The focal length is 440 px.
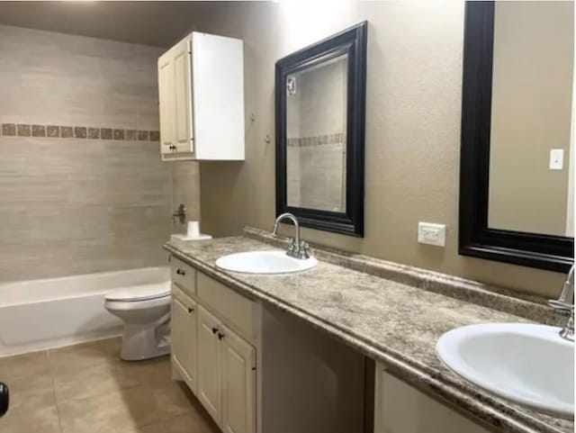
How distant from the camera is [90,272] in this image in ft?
12.9

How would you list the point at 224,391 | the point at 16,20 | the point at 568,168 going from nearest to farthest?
the point at 568,168 → the point at 224,391 → the point at 16,20

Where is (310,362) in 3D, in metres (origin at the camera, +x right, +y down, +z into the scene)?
(0.09, 0.56, 1.70)

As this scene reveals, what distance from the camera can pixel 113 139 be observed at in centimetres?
395

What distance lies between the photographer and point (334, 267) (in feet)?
6.38

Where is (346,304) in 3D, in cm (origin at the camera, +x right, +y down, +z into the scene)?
(18, 28, 139)

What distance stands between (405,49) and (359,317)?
102 cm

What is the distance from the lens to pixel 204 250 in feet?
7.59

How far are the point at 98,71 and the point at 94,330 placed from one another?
2178 millimetres

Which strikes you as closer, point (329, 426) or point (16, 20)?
point (329, 426)

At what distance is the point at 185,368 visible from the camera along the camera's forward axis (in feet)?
7.80

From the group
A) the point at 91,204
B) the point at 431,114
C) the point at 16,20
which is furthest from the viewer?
the point at 91,204

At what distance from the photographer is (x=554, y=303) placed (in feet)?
3.56

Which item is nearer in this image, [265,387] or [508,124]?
[508,124]

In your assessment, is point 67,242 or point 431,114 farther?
point 67,242

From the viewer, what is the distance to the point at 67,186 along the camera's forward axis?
3.77 metres

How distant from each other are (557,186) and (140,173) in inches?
141

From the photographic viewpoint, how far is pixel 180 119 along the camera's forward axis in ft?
9.07

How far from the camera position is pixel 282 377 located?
5.40ft

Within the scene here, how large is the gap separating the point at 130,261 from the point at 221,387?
252cm

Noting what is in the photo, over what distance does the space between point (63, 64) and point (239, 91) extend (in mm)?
1864

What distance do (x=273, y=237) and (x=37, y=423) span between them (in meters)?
1.53

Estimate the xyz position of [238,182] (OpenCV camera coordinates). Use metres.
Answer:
(-0.33, -0.23, 2.95)
